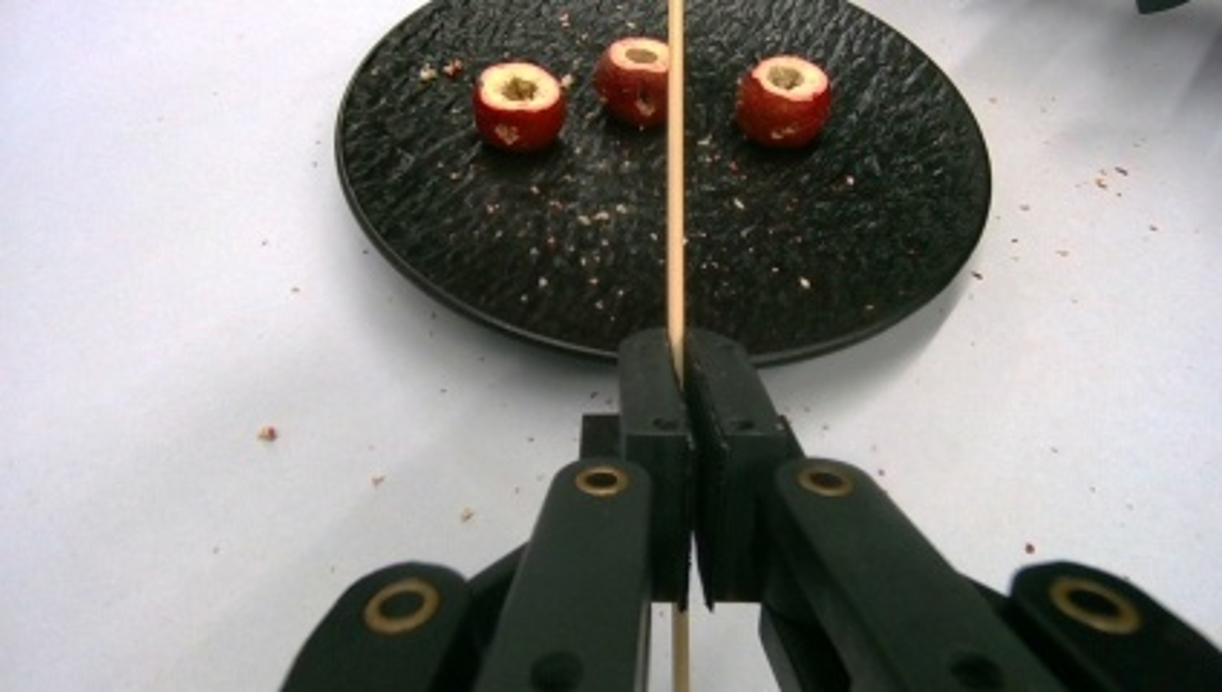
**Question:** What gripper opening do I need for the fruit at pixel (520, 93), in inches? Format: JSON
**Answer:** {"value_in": 1}

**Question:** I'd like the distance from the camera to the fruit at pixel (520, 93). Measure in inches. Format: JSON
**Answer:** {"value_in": 8}

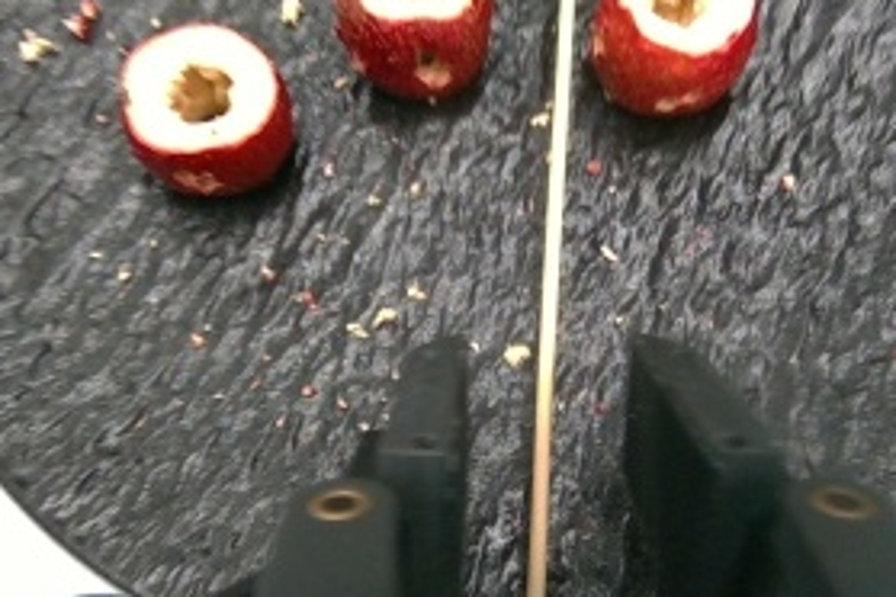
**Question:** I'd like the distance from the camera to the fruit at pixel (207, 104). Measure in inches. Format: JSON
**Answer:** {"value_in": 5}

